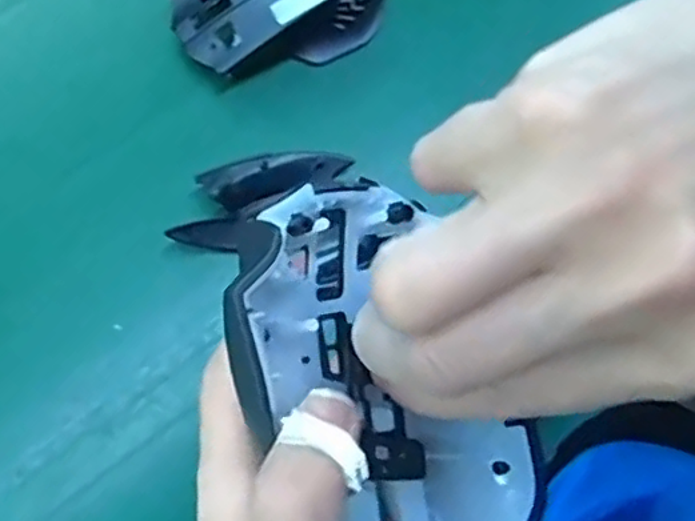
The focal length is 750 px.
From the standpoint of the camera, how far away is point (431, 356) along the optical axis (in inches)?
6.01

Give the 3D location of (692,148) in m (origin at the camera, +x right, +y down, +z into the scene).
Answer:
(0.061, -0.021, 0.147)

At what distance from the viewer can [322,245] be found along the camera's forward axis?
22.4cm

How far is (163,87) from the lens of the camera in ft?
1.351

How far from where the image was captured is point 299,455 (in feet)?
0.551

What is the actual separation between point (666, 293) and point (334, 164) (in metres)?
0.233

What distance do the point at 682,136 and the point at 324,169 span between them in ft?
0.741

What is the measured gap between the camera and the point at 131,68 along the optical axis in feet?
1.325

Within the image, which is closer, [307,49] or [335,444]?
[335,444]

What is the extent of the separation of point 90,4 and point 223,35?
0.091m

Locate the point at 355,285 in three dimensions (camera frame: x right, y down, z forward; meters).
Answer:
(0.001, 0.007, 0.225)

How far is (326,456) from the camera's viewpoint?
16.8 cm

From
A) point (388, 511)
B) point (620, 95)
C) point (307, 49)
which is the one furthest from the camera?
point (307, 49)

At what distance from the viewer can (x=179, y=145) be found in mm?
414

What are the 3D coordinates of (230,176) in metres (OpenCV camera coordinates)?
(-0.056, -0.039, 0.346)

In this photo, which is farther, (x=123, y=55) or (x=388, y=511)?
(x=123, y=55)

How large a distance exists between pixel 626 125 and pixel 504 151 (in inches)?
0.84

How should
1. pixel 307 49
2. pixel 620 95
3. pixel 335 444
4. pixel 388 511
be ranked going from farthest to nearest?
pixel 307 49
pixel 388 511
pixel 335 444
pixel 620 95

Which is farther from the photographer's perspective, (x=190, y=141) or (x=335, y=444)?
(x=190, y=141)

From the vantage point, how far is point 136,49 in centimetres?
40.4

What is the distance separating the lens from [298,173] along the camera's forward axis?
357 mm

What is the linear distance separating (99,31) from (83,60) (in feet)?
0.063

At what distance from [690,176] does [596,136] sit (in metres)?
0.018
